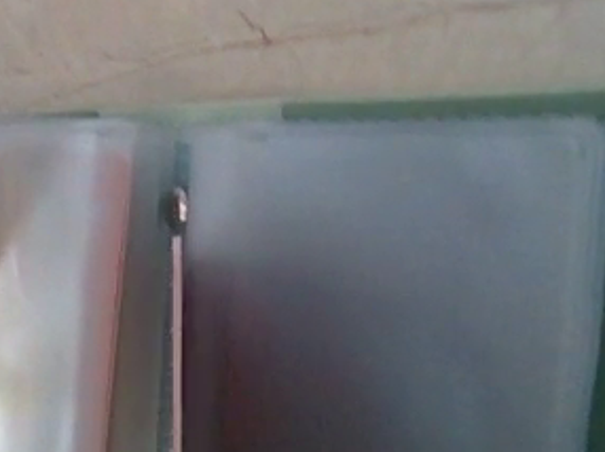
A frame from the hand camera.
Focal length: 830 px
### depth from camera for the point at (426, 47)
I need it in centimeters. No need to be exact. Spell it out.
Eleven centimetres.

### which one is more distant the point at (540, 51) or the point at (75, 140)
The point at (75, 140).

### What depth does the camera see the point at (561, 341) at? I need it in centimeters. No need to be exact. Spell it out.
Nine centimetres.

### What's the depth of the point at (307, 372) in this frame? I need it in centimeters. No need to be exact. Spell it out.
Eleven centimetres.

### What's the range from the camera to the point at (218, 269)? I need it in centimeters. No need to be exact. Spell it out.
Twelve centimetres.

